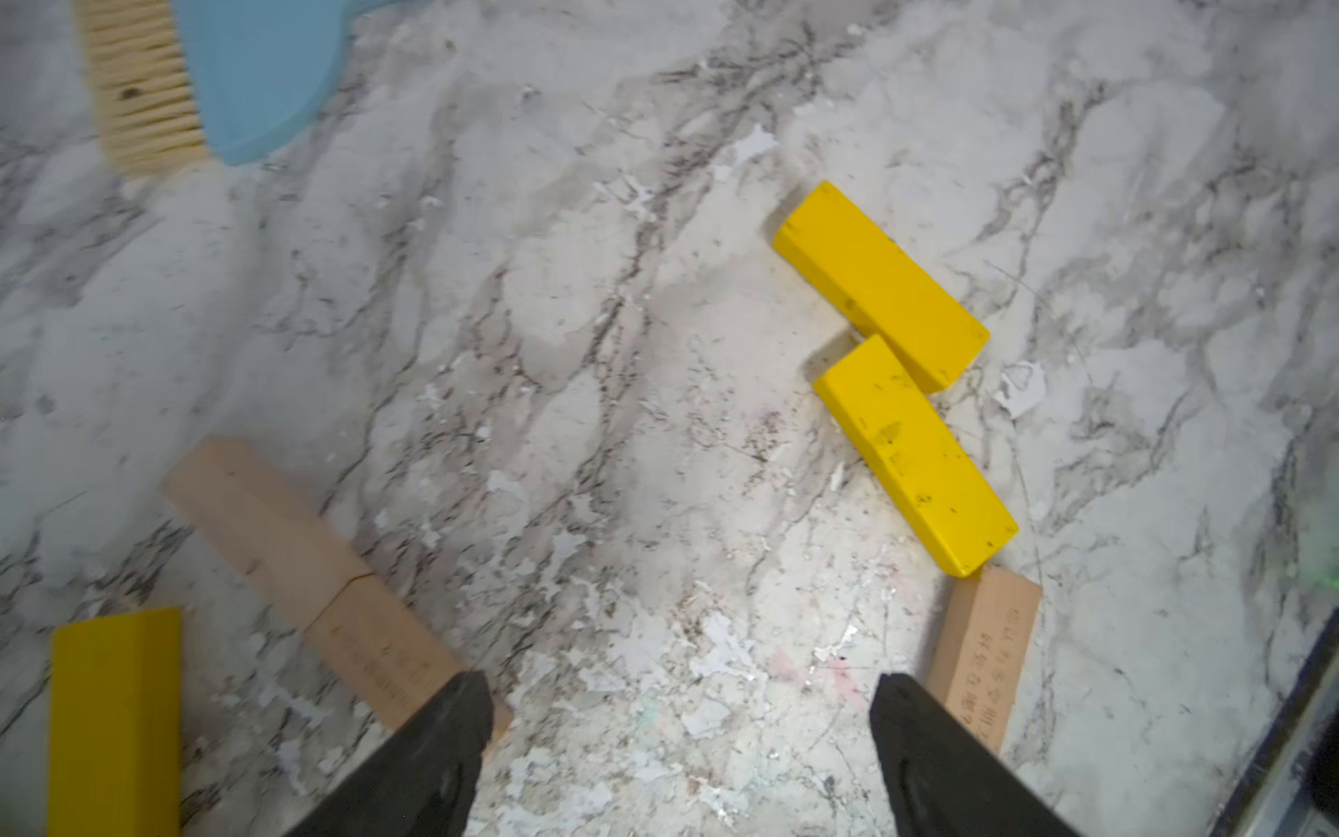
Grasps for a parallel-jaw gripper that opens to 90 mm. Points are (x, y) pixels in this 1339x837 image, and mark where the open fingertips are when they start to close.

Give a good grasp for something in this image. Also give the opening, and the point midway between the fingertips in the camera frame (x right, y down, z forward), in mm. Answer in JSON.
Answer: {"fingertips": [[300, 655], [413, 563]], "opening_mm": 50, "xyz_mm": [-121, 65, 178]}

